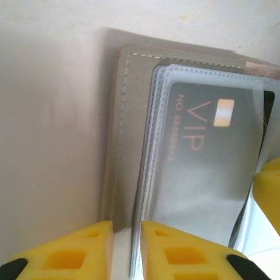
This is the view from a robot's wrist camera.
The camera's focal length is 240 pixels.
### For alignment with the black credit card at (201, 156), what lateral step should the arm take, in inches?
right: 1.2 in

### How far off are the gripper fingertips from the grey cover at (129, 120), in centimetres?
around 4.4 cm

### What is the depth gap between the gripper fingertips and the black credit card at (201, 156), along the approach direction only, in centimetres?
around 1.5 cm

